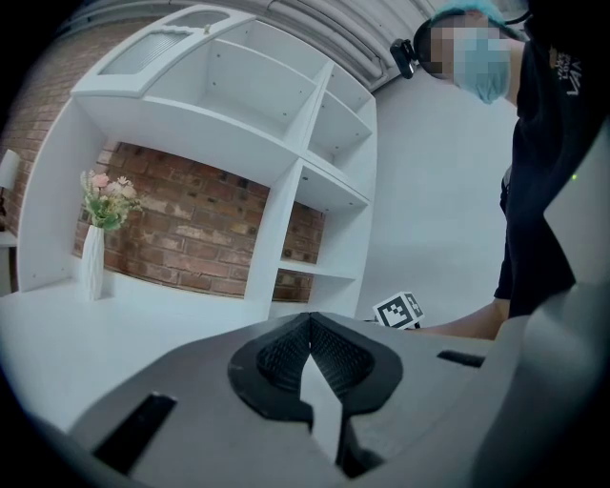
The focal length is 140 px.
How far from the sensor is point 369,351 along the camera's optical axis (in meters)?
0.05

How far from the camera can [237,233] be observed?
0.54m

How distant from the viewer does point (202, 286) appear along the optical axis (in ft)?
1.53

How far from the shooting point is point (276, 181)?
0.44 meters

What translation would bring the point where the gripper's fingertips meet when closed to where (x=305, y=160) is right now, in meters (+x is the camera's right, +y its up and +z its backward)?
(-0.010, 0.257, -0.217)

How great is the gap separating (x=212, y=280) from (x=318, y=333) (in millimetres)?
548

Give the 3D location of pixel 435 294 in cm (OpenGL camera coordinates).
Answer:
(53.2, -21.5, -46.0)

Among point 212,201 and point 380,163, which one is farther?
point 380,163

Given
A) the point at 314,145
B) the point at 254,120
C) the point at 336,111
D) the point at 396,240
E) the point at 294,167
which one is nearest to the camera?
the point at 294,167

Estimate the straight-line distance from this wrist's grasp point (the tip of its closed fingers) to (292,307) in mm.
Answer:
522

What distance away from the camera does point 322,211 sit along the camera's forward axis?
0.61 meters

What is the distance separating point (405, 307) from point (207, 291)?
62.1 centimetres

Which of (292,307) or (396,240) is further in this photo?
(396,240)

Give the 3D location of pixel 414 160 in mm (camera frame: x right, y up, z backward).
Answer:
(618, 474, -646)

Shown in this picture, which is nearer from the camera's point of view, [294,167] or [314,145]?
[294,167]

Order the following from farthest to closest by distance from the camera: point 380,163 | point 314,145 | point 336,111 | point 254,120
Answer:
point 380,163
point 314,145
point 254,120
point 336,111

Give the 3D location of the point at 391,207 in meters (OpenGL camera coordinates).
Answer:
(0.482, 0.203, -0.737)

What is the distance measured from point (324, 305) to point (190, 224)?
23.05 inches

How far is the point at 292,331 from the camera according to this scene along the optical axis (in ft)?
0.26

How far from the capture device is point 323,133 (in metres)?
0.56

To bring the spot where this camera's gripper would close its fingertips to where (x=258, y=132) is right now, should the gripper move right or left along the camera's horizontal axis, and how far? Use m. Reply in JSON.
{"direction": "left", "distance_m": 0.112}

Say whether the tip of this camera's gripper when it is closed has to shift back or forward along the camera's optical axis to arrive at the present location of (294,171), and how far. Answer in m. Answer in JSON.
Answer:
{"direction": "forward", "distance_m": 0.213}

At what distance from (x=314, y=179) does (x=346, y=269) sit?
0.30 meters

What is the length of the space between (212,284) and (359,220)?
595mm

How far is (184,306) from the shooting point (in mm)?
374

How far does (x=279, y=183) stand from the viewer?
404mm

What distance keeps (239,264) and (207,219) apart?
0.701ft
